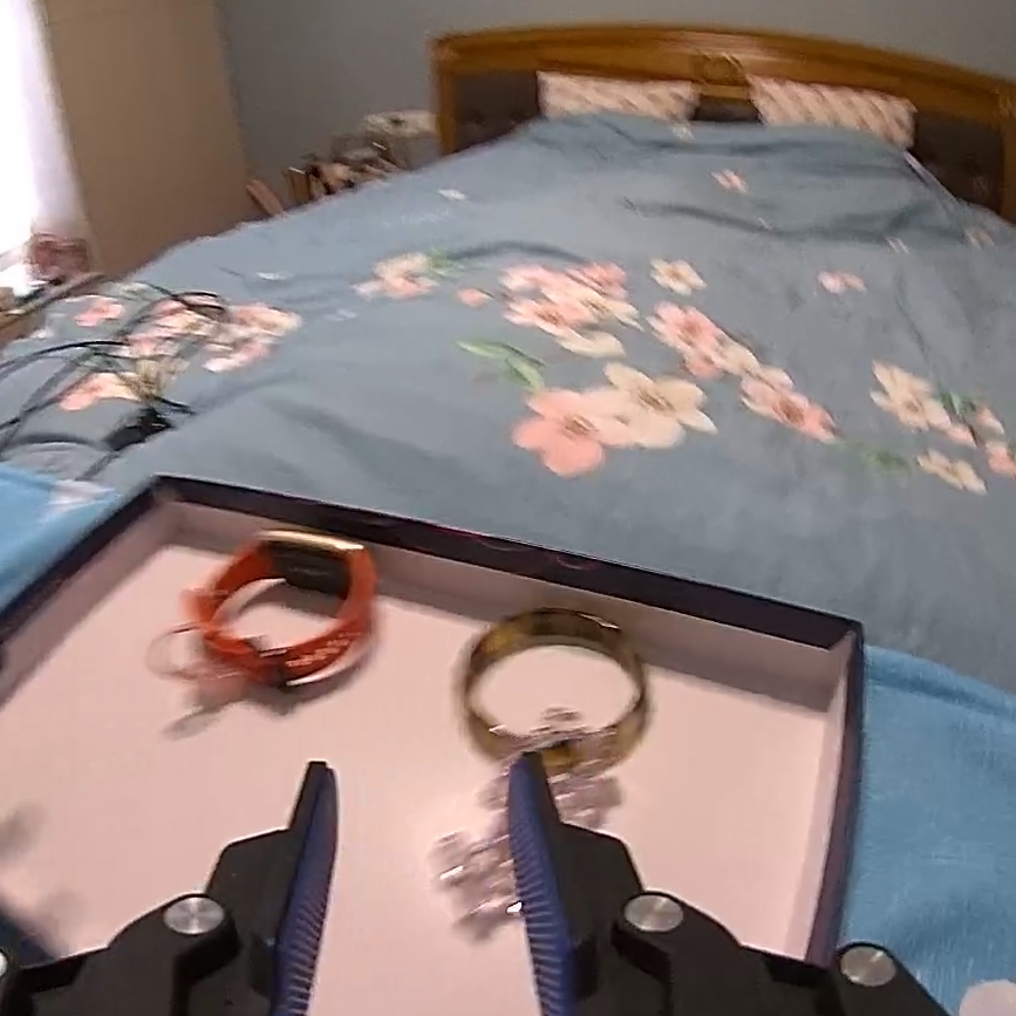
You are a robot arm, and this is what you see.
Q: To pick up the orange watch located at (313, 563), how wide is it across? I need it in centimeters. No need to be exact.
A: 7 cm
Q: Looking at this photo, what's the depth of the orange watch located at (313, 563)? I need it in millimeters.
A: 272 mm
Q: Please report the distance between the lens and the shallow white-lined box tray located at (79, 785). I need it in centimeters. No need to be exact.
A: 23 cm
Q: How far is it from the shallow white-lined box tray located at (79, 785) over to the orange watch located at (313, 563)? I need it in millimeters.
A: 120 mm
